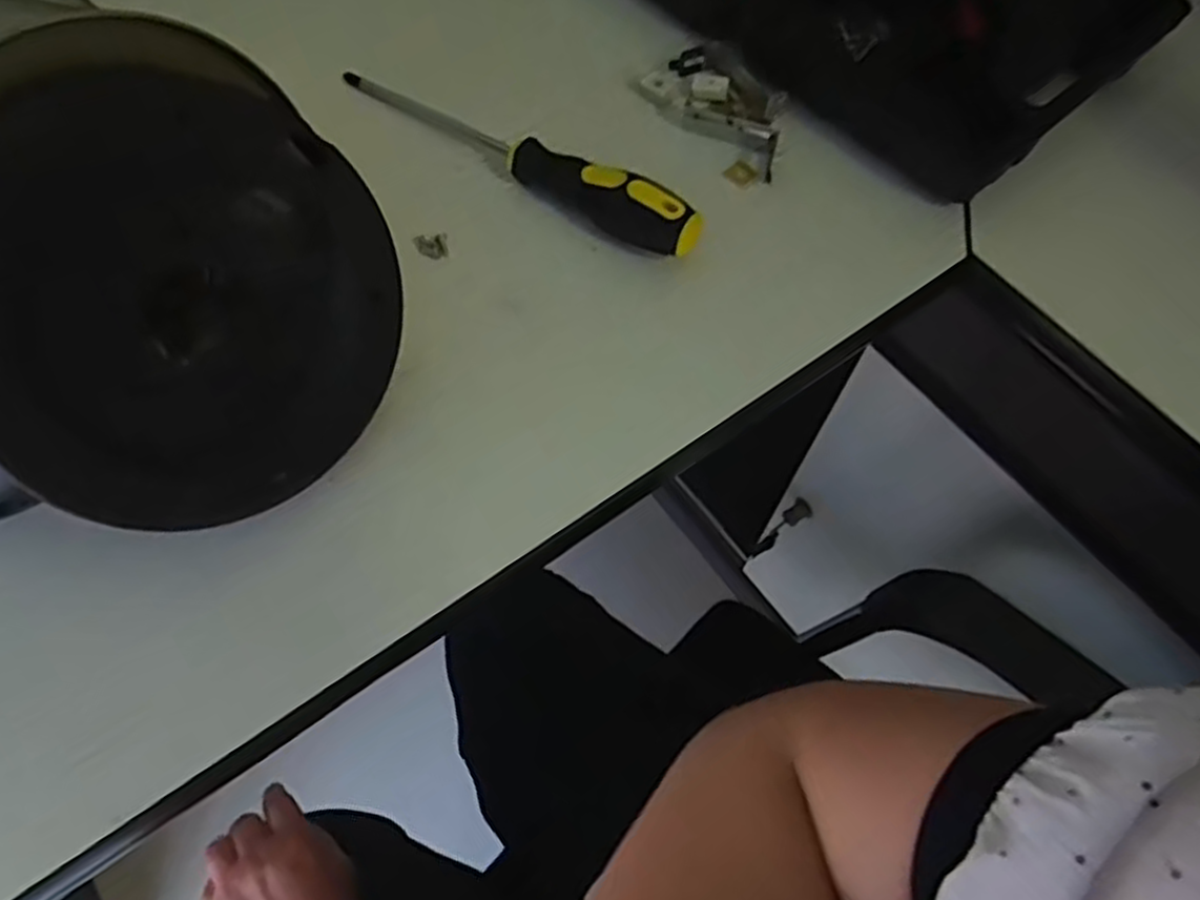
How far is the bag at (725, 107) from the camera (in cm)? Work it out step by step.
Edges: (638, 78), (773, 175)
Actual size parallel to the image plane ~ 9.1 cm
Size in the image = sqrt((773 - 638)**2 + (175 - 78)**2) = 166 px
Focal length ~ 790 px
Depth = focal length * actual size / size in the image = 790 * 9.1 / 166 = 43.3 cm
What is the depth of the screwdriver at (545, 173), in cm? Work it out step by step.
Edges: (343, 79), (703, 223)
Actual size parallel to the image plane ~ 19.8 cm
Size in the image = sqrt((703 - 343)**2 + (223 - 79)**2) = 388 px
Depth = focal length * actual size / size in the image = 790 * 19.8 / 388 = 40.3 cm
